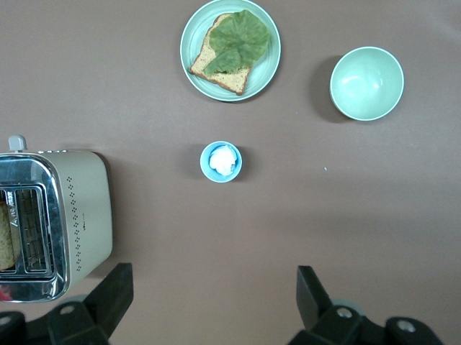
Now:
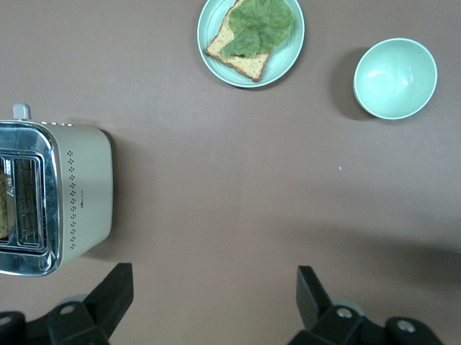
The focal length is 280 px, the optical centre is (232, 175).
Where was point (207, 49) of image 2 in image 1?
[191, 68]
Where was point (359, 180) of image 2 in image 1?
[343, 178]
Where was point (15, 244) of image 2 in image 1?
[22, 272]
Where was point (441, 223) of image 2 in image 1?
[421, 211]
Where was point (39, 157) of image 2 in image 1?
[41, 186]
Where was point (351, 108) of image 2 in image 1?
[330, 113]
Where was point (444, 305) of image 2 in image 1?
[431, 285]
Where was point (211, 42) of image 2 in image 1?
[194, 61]
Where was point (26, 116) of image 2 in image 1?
[22, 147]
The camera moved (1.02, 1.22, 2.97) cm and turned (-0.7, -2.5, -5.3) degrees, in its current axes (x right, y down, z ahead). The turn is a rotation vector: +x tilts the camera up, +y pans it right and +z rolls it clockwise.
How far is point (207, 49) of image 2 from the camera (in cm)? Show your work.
Same point in image 1: (191, 68)
Lens distortion: small
With the camera's turn undone = (191, 68) rotated by (0.7, 2.5, 5.3) degrees = (213, 62)
Disparity in y = 62 - 49 = 13 px
Pixels from centre = 62 - 175 = -113 px
Depth = (focal length * move down - pixels from centre * move ahead) / disparity = (280 * 1.22 - (-113) * 2.97) / 13 = (341.6 - (-335.61)) / 13 = 677.21 / 13 = 52.1 cm
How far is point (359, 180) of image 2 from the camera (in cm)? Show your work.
Same point in image 1: (343, 178)
Lens distortion: small
With the camera's turn undone = (343, 178) rotated by (0.7, 2.5, 5.3) degrees = (357, 186)
Disparity in y = 186 - 180 = 6 px, too small to triangulate
Estimated depth ~ 54.9 cm
